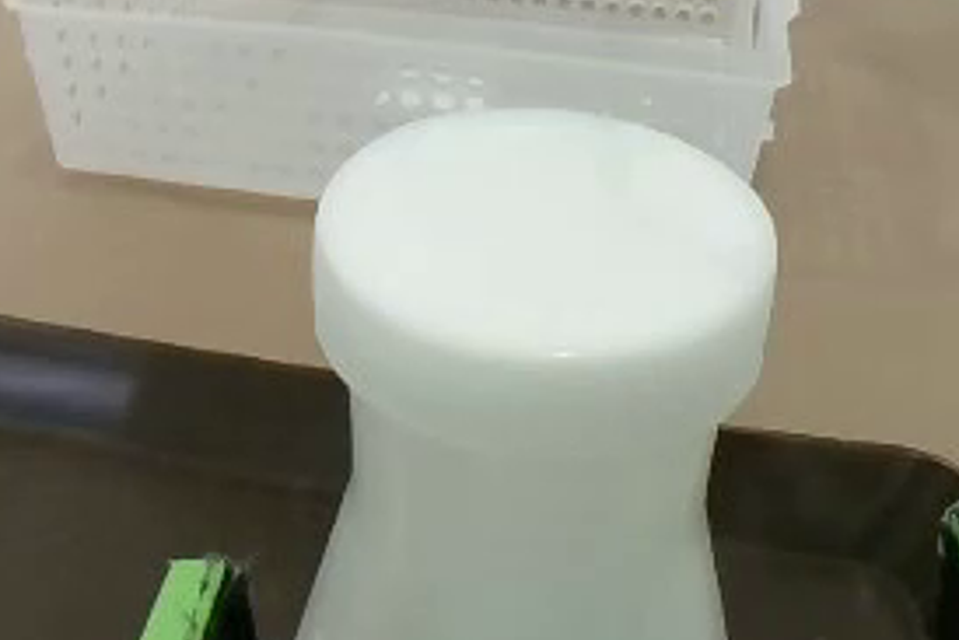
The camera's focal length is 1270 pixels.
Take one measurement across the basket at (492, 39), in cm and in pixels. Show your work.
Actual span ≈ 28.2 cm
Opposite edges: (8, 4), (790, 62)
Span in pixels = √((790 - 8)² + (62 - 4)²) = 784 px
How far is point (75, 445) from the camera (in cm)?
34.2
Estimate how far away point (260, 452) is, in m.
0.340
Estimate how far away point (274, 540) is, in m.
0.321
